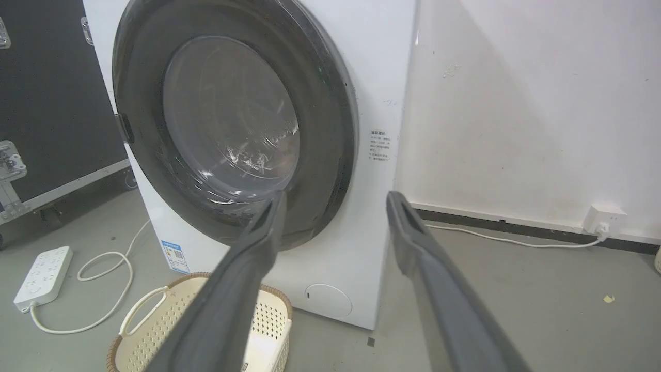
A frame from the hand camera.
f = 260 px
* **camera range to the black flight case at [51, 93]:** 33.8in
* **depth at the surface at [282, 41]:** 13.1in
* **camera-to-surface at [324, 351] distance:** 22.6in
